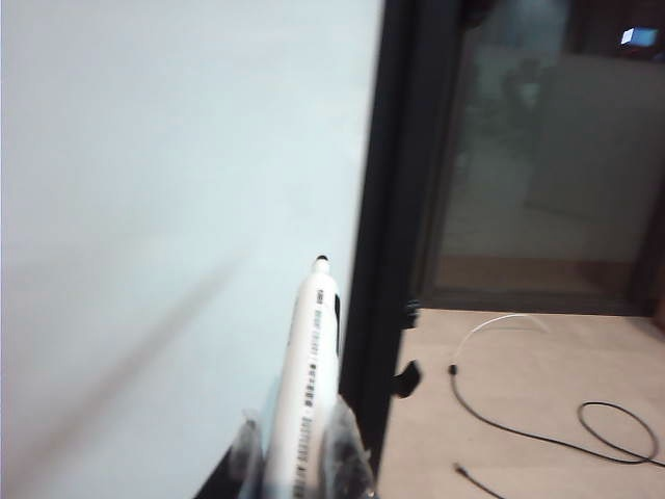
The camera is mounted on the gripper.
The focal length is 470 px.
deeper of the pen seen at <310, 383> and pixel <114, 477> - pixel <114, 477>
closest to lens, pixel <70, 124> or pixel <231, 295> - pixel <70, 124>
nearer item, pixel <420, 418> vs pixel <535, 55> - pixel <420, 418>
